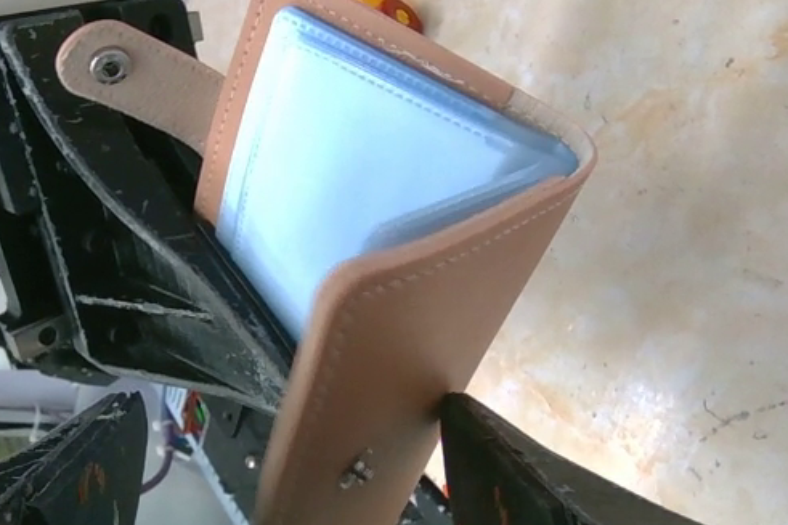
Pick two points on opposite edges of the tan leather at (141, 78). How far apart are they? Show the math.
Physical size ≈ 1.9 cm
Edge pixels: (125, 112), (159, 40)
Size in the image = √((159 - 125)² + (112 - 40)²) = 80 px
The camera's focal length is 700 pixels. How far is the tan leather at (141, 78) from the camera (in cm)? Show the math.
Depth = focal length · physical size / size in the image = 700 · 1.9 / 80 = 16.6 cm
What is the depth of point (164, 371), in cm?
19.5
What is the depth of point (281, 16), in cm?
14.1
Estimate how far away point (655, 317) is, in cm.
24.0
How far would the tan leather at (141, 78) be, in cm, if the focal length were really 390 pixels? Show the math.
Depth = focal length · physical size / size in the image = 390 · 1.9 / 80 = 9.3 cm
